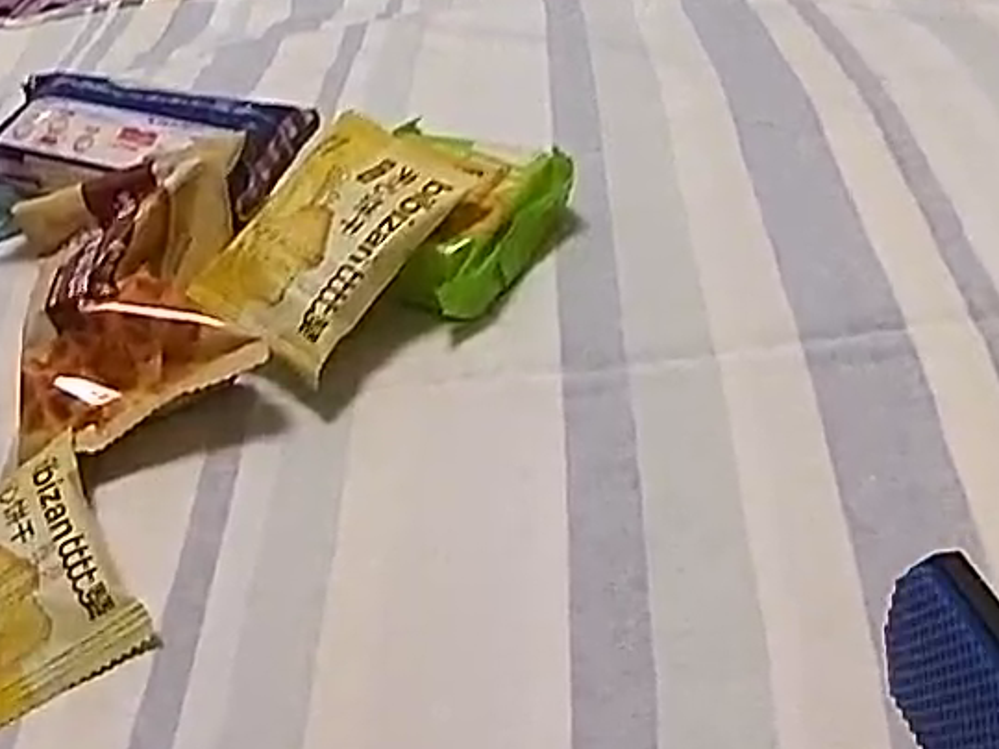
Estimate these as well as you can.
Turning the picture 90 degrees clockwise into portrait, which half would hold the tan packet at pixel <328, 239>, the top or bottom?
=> Top
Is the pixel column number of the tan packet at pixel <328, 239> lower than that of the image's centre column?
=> Yes
